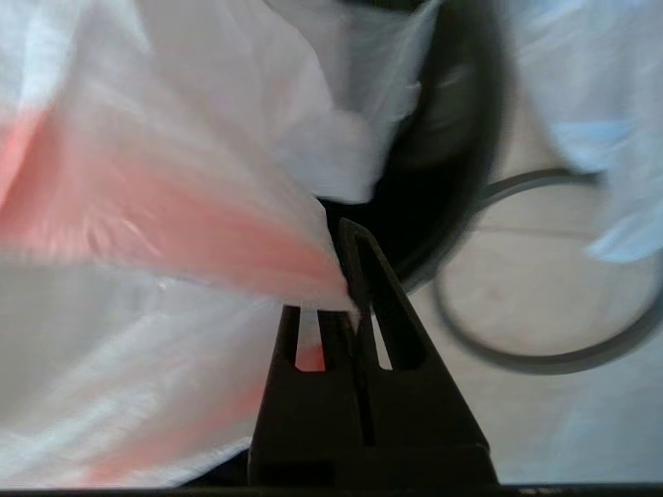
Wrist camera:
- Range to the point at 534,197?
- About 47.8 cm
- Please report the distance between the lens and the point at 611,143.
- About 35.3 cm
- I'd like the distance from the camera to the point at 535,241.
- About 50.1 cm
- What distance separates the point at 626,59 from the camera?
- About 32.7 cm
- Measure how far the point at 611,143 and the point at 626,59 are from each other.
- About 6.0 cm
